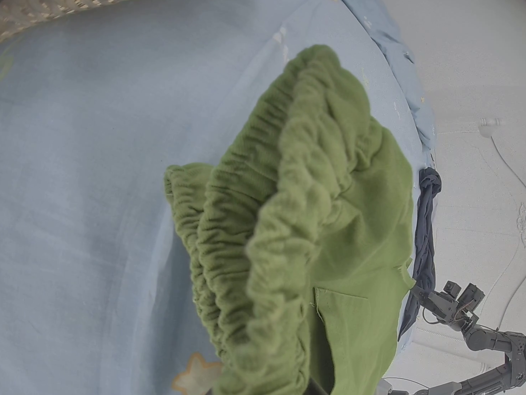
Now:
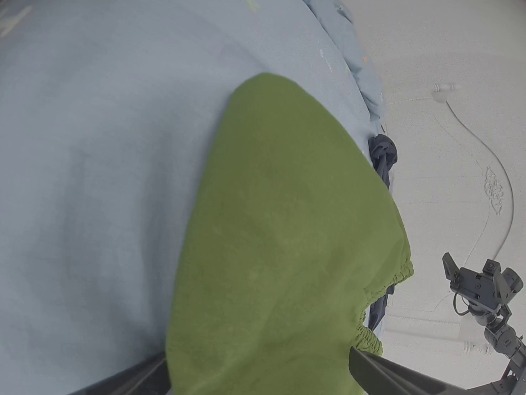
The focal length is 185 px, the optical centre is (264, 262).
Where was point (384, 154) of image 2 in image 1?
[430, 184]
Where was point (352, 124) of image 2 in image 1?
[409, 162]
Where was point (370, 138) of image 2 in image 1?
[421, 170]
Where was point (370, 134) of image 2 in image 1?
[421, 166]
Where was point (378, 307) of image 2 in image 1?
[411, 311]
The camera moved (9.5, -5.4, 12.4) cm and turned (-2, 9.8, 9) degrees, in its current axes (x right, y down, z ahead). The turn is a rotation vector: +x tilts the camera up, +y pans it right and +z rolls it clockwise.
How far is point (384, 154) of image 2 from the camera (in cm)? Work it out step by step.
Match in image 1: (430, 184)
Lens distortion: too large to triangulate
Depth by eye: about 44.2 cm
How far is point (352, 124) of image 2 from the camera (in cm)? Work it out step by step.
Match in image 1: (409, 162)
Lens distortion: too large to triangulate
Depth by eye: about 30.2 cm
